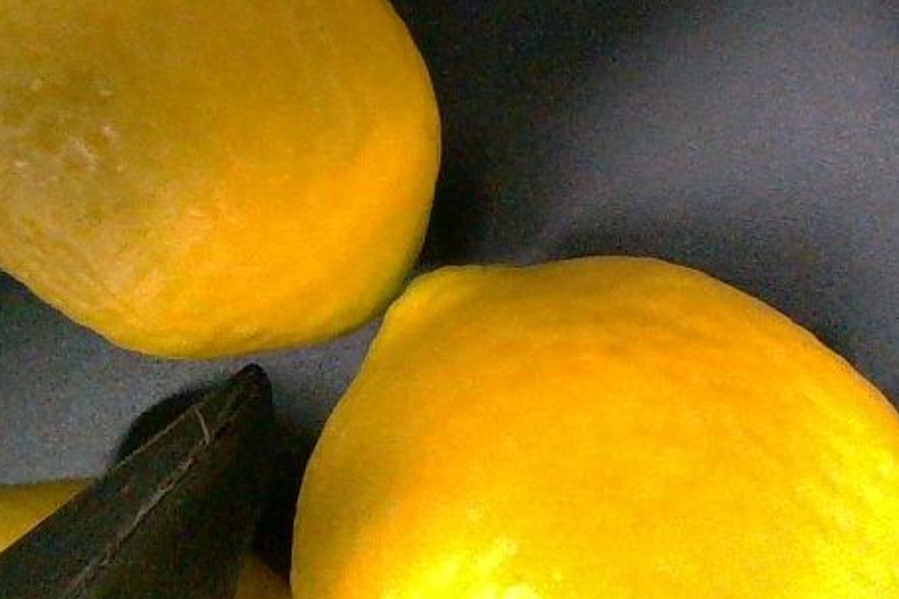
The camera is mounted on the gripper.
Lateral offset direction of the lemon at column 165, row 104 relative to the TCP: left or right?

Looks like left.

